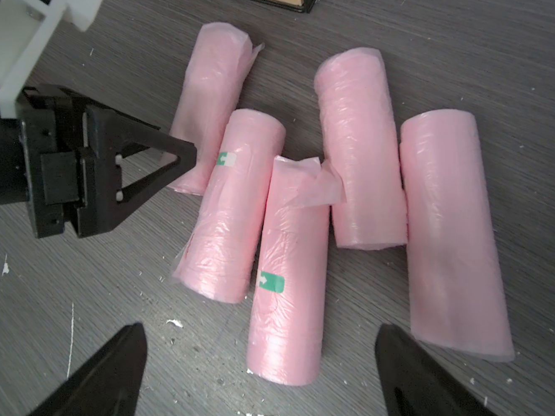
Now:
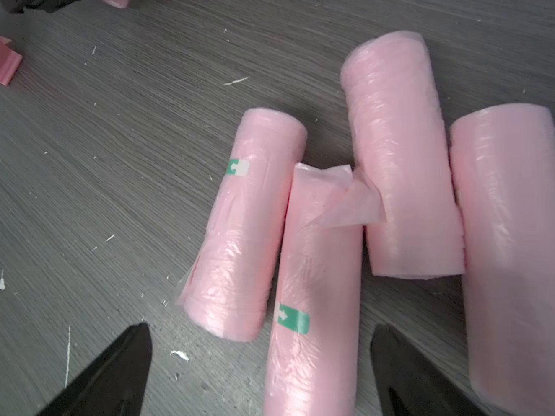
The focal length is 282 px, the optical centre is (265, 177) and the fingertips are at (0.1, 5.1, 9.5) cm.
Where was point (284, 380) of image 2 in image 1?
[264, 330]
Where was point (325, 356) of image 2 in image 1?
[297, 310]
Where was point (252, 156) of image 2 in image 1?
[239, 150]
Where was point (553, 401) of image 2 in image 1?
[464, 335]
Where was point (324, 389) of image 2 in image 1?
[296, 336]
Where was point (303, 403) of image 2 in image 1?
[279, 346]
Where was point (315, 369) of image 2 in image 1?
[289, 320]
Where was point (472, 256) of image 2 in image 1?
[413, 229]
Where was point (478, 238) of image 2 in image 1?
[417, 215]
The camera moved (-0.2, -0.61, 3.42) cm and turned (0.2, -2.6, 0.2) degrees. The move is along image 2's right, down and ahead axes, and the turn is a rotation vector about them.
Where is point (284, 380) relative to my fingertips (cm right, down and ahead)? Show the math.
Same point in image 1: (264, 330)
Lens distortion: small
Without the rotation = (264, 330) rotated by (-0.2, 2.6, -0.2) degrees = (277, 331)
Disparity in y = 331 - 380 = -49 px
Pixels from centre = 331 - 177 = 154 px
Depth = (focal length · move down - pixels from centre · move ahead) / disparity = (282 · (-0.61) - 154 · 3.42) / (-49) = (-172.02 - 526.68) / (-49) = -698.7 / (-49) = 14.3 cm
Right of the camera ≈ 1.0 cm
Down from the camera ≈ 9.6 cm
Offset = (right, down, depth) - fingertips = (1.0, 9.6, 14.3) - (0.1, 5.1, 9.5) = (0.9, 4.5, 4.8) cm
Is that point where the fingertips would close? no
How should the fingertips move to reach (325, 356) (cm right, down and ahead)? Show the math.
Same point in image 1: (297, 310)
Lens distortion: small
Without the rotation = (297, 310) rotated by (-0.2, 2.6, -0.2) degrees = (311, 312)
Disparity in y = 312 - 356 = -44 px
Pixels from centre = 312 - 177 = 135 px
Depth = (focal length · move down - pixels from centre · move ahead) / disparity = (282 · (-0.61) - 135 · 3.42) / (-44) = (-172.02 - 461.7) / (-44) = -633.72 / (-44) = 14.4 cm
Right of the camera ≈ 3.1 cm
Down from the camera ≈ 8.5 cm
Offset = (right, down, depth) - fingertips = (3.1, 8.5, 14.4) - (0.1, 5.1, 9.5) = (3.0, 3.4, 4.9) cm
Is that point where the fingertips would close? no
